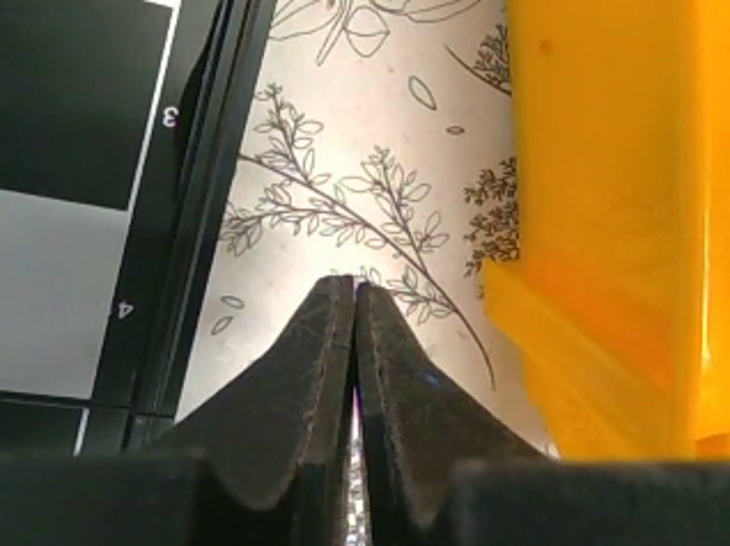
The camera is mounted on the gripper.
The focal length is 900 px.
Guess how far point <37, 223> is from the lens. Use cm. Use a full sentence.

In this image, the depth of point <37, 223> is roughly 14.9 centimeters.

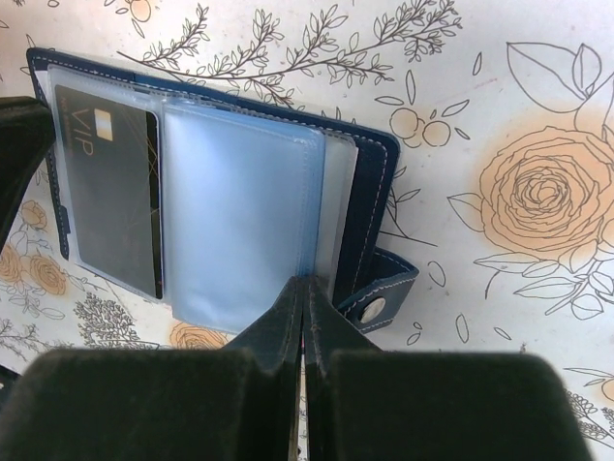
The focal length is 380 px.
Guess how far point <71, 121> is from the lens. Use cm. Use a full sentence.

In this image, the depth of point <71, 121> is roughly 15.6 centimeters.

